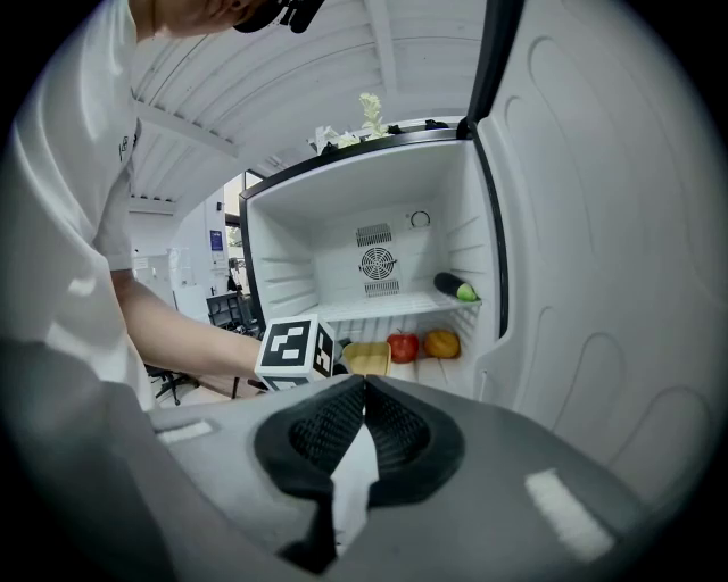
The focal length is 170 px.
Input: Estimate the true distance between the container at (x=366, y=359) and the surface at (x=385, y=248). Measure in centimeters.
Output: 28.6 cm.
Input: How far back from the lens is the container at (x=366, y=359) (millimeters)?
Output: 415 mm.
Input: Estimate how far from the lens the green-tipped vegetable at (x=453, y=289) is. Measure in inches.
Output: 11.4 in.
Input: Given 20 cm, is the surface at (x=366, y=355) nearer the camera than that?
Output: No.
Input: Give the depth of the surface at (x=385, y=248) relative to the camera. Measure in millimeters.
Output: 424 mm.
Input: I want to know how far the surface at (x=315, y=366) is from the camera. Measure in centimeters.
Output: 15.6 cm.
